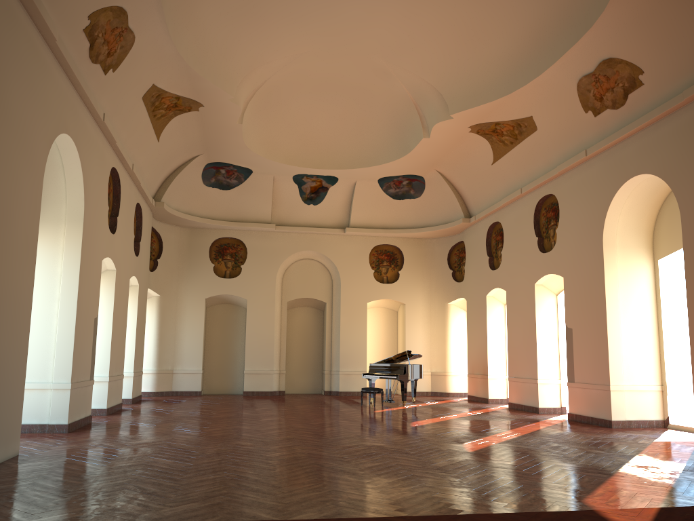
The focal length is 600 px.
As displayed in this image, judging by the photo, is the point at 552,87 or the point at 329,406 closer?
the point at 552,87

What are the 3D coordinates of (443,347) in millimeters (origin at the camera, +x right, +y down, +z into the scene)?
(3197, 2684, 19895)

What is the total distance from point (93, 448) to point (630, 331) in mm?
9643

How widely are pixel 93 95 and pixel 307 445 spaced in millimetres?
6823

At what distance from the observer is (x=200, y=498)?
17.6ft

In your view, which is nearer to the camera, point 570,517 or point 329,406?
point 570,517

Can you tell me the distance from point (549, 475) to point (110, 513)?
4530 mm

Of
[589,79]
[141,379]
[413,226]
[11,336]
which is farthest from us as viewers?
[413,226]

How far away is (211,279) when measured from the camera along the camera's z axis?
19260mm

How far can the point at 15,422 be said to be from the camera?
738cm

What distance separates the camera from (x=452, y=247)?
20.2m

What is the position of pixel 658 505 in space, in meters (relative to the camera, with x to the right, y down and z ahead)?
(2.76, 2.11, 5.33)

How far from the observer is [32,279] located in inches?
307

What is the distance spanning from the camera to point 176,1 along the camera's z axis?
1033cm

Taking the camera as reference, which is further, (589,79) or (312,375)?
(312,375)

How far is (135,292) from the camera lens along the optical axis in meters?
15.7

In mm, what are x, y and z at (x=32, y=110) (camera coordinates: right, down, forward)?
(-3957, -1962, 7554)

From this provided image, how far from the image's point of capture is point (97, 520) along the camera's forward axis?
4615 mm

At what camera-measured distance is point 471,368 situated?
718 inches

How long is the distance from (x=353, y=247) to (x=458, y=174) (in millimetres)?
4543

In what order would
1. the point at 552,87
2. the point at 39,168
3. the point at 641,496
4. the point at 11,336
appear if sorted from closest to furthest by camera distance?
the point at 641,496
the point at 11,336
the point at 39,168
the point at 552,87

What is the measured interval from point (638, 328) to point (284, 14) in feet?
30.9

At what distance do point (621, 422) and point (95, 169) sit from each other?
1074 centimetres
